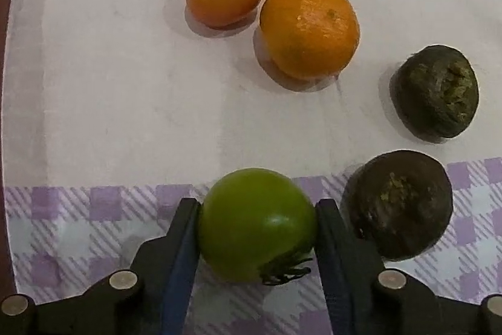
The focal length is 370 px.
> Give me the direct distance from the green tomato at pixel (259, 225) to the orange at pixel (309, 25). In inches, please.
3.0 in or so.
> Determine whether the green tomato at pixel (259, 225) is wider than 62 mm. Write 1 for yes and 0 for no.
0
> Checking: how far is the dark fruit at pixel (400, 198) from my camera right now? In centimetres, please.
I'd say 12.5 cm.
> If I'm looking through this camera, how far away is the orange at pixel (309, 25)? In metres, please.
About 0.135 m from the camera.
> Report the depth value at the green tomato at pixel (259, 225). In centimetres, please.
The camera is 10.0 cm from the green tomato at pixel (259, 225).
